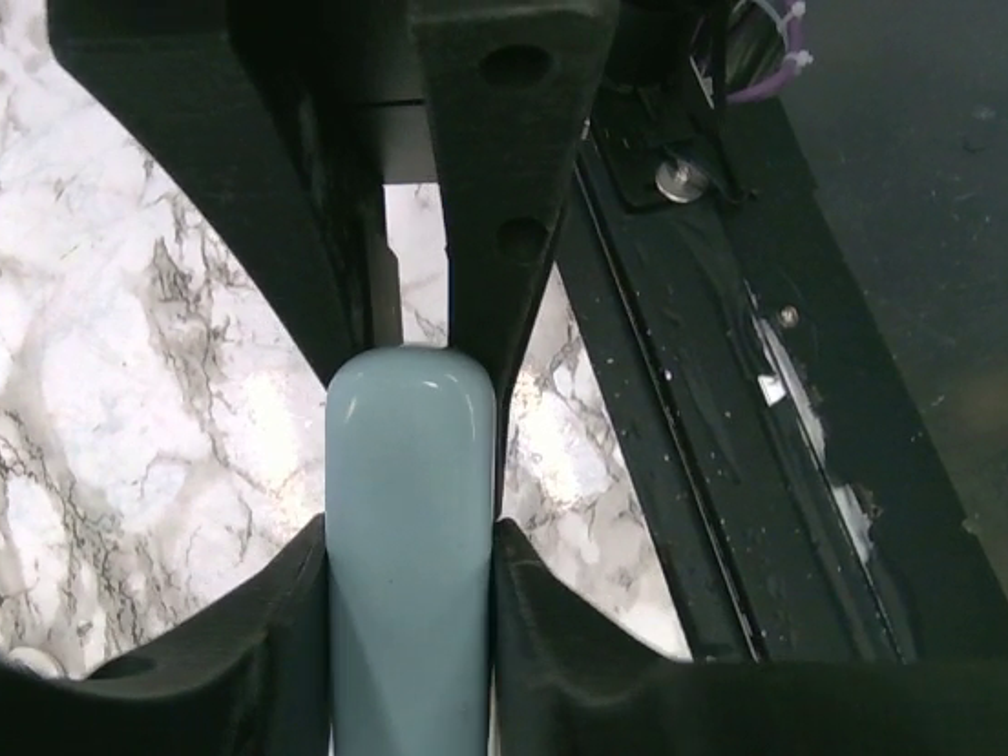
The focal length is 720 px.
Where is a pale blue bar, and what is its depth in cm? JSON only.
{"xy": [409, 409], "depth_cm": 11.5}
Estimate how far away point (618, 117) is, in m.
0.412
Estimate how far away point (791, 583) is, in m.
0.350
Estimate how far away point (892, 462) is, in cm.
36.5
